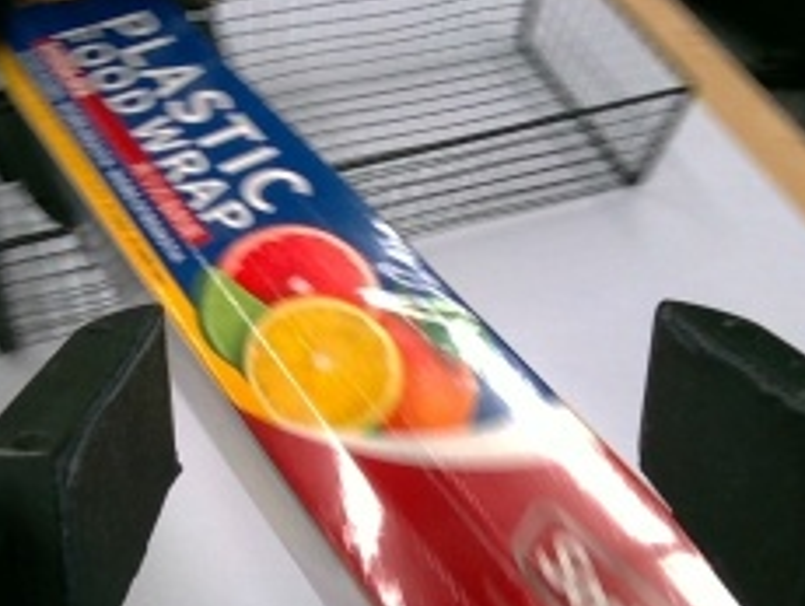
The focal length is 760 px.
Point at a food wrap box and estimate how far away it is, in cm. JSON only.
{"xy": [547, 593], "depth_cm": 12.2}
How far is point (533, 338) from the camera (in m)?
0.393
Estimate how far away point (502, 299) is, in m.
0.404
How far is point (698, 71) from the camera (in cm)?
53.4
